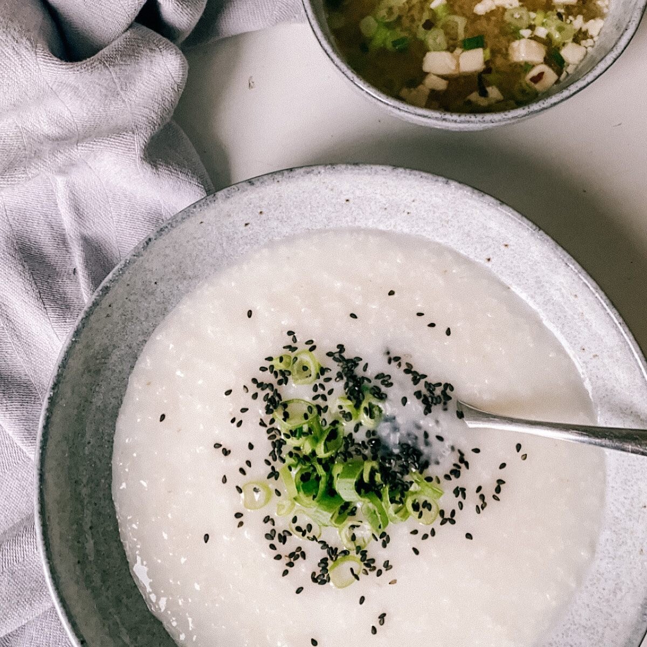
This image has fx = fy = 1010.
the chopped green onion at pixel (x=349, y=480) span across:
0.8 cm
physical length of the diced tofu at pixel (x=440, y=63):
1.2 cm
the chopped green onion at pixel (x=349, y=480) tip-to-tip length:
1.3 cm
